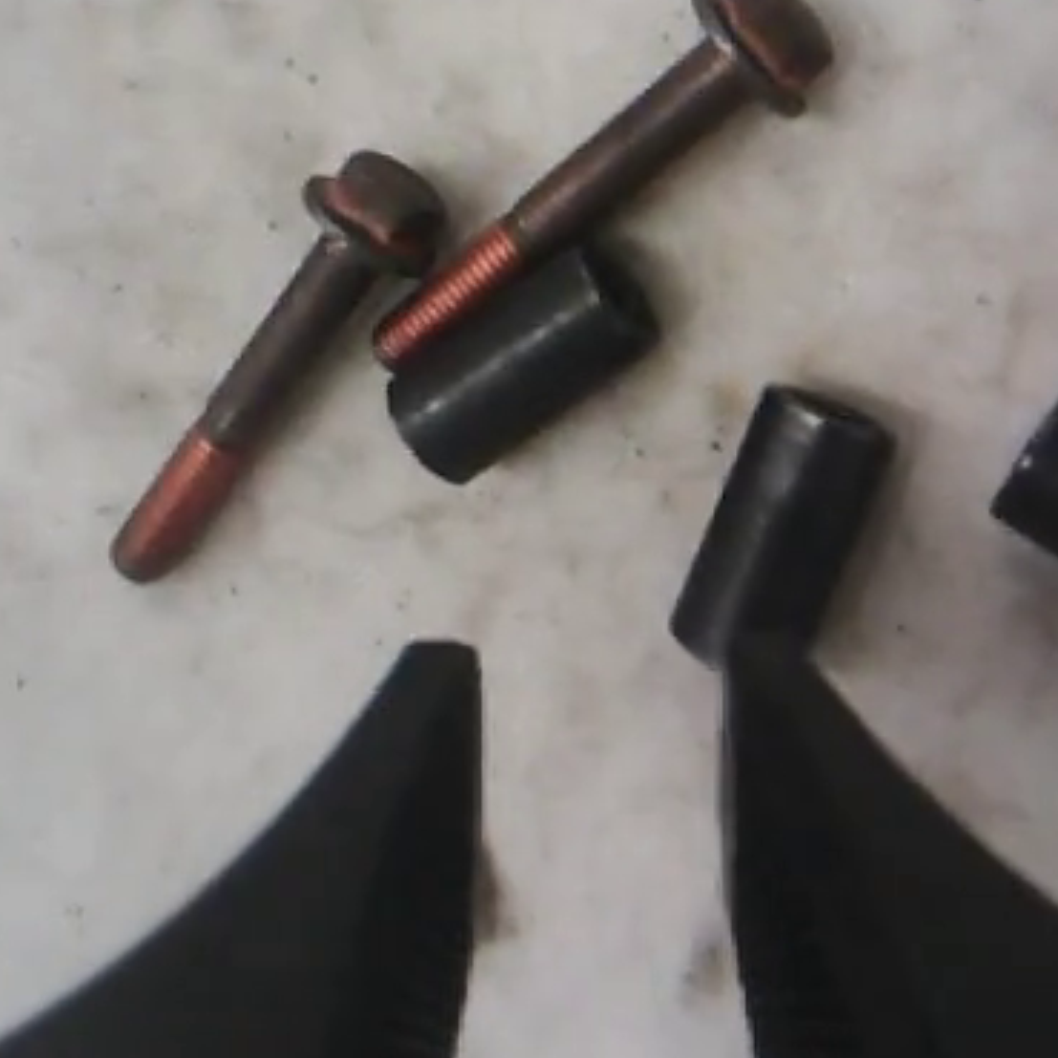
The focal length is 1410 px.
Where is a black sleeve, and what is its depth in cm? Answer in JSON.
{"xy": [778, 523], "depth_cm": 16.7}
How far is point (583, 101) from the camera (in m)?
0.189
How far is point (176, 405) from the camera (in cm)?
21.1
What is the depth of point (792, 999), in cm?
9.2
